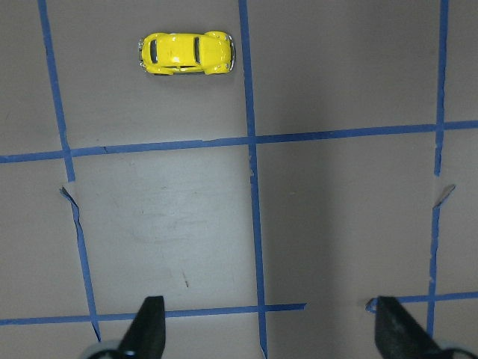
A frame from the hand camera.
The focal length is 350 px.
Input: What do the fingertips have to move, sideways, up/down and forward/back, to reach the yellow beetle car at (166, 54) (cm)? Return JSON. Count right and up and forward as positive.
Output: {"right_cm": -9.8, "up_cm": 17.7, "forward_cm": 25.7}
